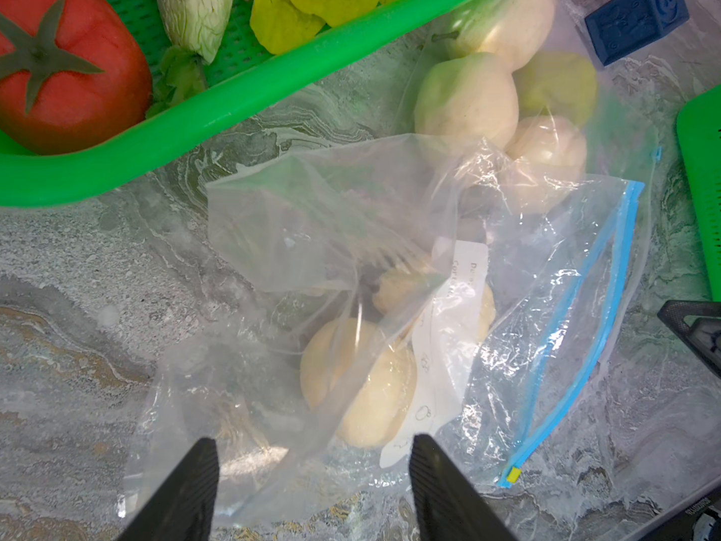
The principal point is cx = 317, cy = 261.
camera frame is x right, y down, z forward. where is the blue zip strip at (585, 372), in cm? Answer: (27.4, 10.8, 34.2)
What would the camera-frame (x right, y down, z forward) coordinates of the white label be, in cm, if you shifted the origin to the gripper's fingertips? Answer: (7.9, -1.4, 10.7)
